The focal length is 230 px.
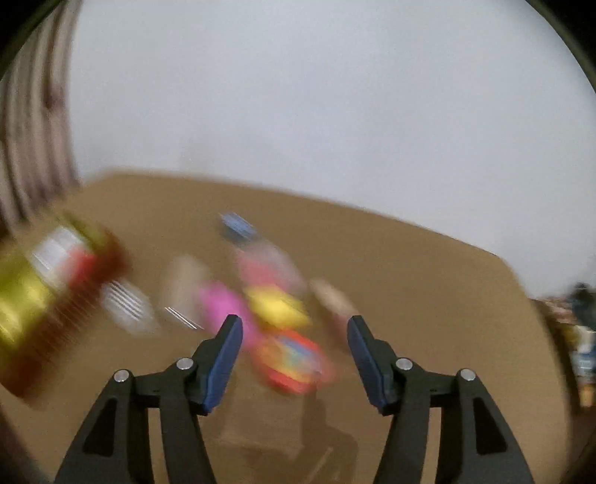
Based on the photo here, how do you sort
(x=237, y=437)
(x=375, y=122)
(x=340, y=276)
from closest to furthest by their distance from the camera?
(x=237, y=437)
(x=340, y=276)
(x=375, y=122)

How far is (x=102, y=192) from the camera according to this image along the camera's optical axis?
0.400m

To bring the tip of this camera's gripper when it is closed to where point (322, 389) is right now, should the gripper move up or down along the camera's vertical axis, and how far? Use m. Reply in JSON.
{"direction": "down", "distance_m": 0.074}

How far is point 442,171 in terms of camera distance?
1.228ft

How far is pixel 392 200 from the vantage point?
0.439m

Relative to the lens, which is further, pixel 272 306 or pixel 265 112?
pixel 265 112

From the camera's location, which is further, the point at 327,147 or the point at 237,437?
the point at 327,147

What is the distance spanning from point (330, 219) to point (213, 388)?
1.221 ft

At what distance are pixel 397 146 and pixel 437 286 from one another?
27.1cm

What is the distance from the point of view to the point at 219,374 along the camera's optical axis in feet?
0.254

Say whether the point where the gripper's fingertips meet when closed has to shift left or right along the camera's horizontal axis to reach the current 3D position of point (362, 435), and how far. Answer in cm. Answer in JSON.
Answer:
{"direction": "right", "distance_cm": 5.4}

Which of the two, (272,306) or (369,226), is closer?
(272,306)

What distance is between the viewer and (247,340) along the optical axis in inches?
7.72

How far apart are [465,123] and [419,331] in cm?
41.1

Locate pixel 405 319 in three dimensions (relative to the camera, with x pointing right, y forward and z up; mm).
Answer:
(132, 242, -72)

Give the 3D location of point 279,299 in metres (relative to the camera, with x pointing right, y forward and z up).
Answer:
(-0.013, 0.206, -0.038)

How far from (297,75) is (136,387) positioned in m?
0.484

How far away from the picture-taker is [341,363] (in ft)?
0.631

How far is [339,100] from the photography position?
1.147 feet

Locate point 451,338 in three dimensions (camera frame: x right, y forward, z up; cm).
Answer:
(19.5, 22.4, -10.0)

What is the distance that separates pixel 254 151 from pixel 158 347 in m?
0.411

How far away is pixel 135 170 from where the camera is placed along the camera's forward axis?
523 millimetres

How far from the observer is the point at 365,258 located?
1.075 ft

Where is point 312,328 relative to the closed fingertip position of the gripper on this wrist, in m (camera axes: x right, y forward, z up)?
(0.017, 0.089, -0.032)

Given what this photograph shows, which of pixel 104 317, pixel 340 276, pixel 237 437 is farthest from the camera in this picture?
pixel 340 276

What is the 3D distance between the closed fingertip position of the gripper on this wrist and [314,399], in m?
0.087

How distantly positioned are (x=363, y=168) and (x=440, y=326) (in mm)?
322
